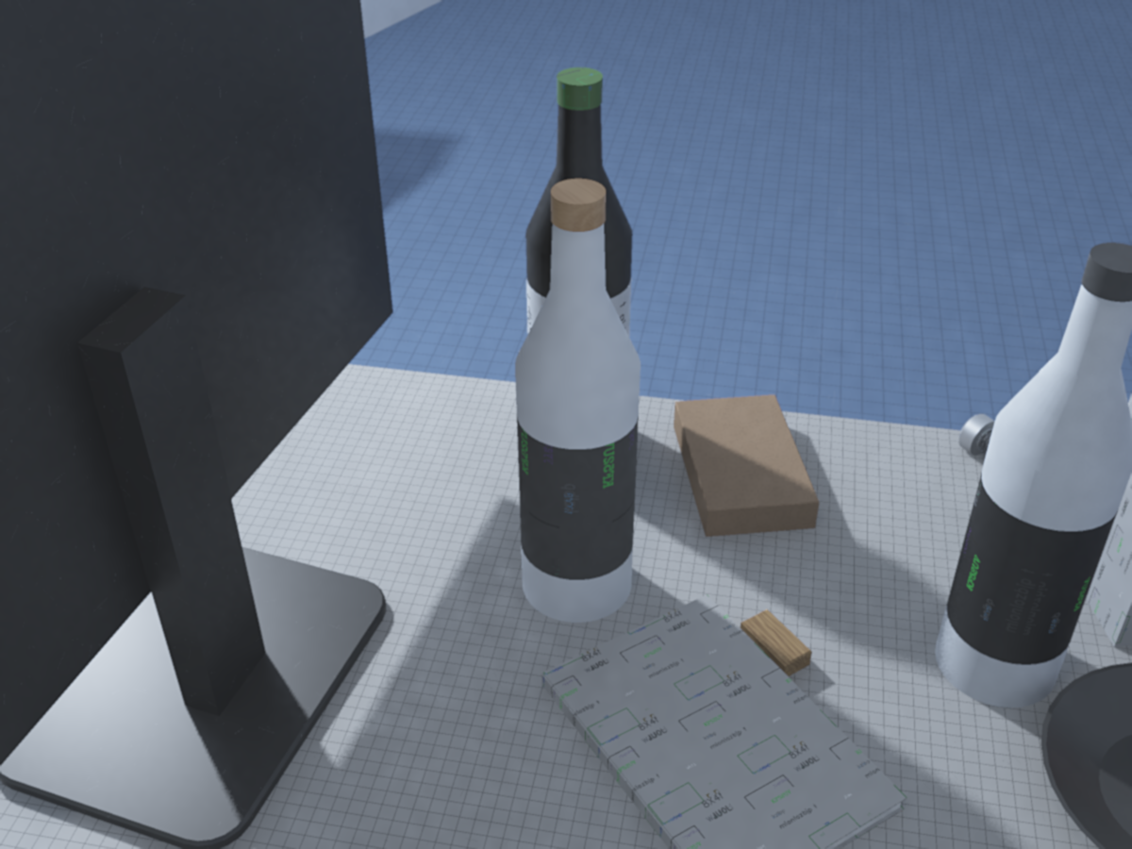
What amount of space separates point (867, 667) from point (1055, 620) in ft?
0.41

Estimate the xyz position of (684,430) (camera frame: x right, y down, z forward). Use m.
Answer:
(0.091, 0.005, 0.954)

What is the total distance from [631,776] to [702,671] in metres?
0.09

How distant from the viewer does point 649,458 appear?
96.8cm

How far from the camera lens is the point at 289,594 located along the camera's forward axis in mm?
839

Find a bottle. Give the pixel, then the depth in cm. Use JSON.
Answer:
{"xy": [577, 425], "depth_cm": 72.9}

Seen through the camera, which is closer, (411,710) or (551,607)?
(411,710)

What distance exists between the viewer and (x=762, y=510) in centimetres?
88.7

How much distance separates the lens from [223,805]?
707 millimetres

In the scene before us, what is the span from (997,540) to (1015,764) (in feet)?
0.47

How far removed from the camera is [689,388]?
233.7 centimetres

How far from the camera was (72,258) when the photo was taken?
0.58 m

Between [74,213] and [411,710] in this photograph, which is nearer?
[74,213]

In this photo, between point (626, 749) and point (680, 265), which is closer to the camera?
point (626, 749)

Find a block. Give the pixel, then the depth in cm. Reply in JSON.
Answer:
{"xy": [777, 641], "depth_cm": 79.7}

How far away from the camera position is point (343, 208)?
32.68 inches

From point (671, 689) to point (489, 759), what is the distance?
0.12 m

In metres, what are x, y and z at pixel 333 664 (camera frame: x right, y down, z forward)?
(-0.149, 0.154, 0.790)

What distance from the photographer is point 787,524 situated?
2.944ft
